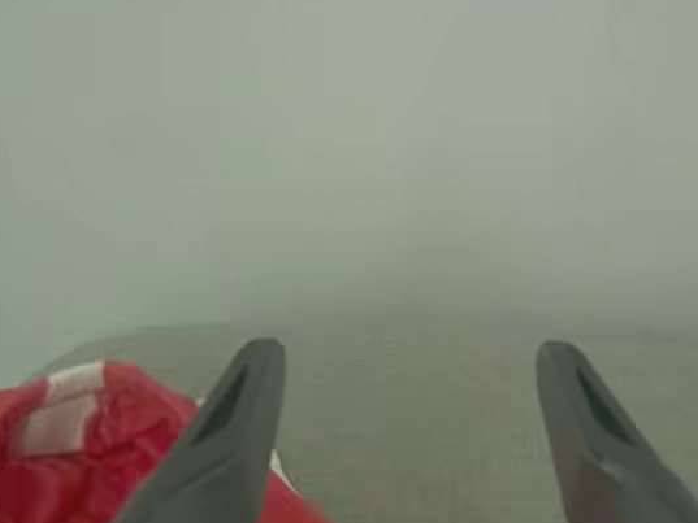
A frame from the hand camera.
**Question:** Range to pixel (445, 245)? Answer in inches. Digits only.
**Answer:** 17.2

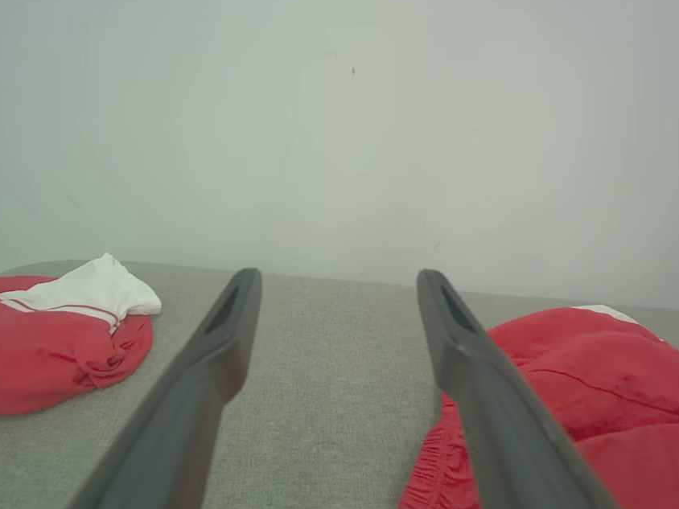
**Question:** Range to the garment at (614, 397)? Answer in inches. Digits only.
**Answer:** 10.5

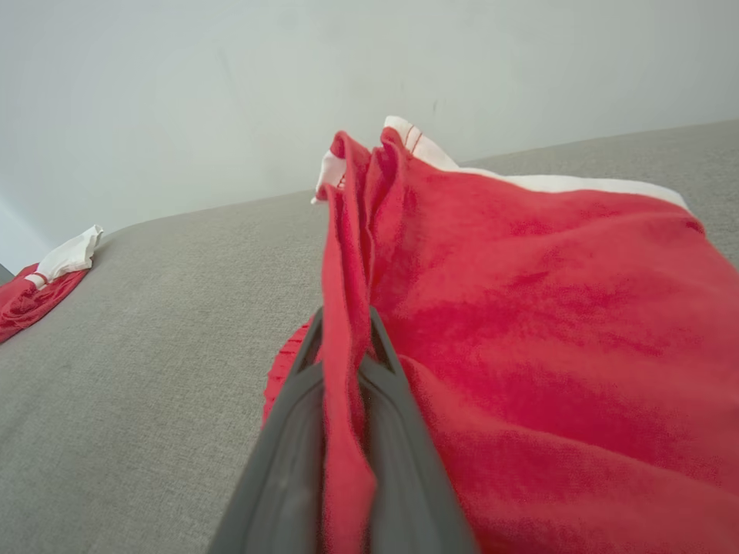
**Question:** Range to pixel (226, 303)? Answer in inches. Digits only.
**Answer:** 10.5

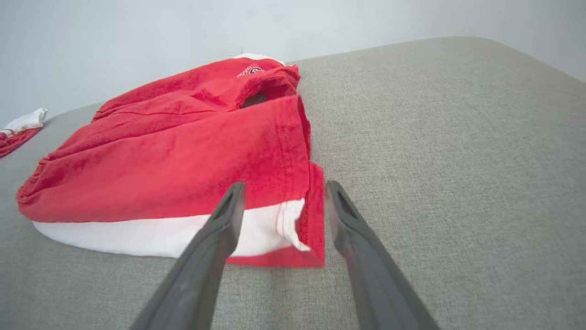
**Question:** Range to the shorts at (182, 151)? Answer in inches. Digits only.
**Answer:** 7.7

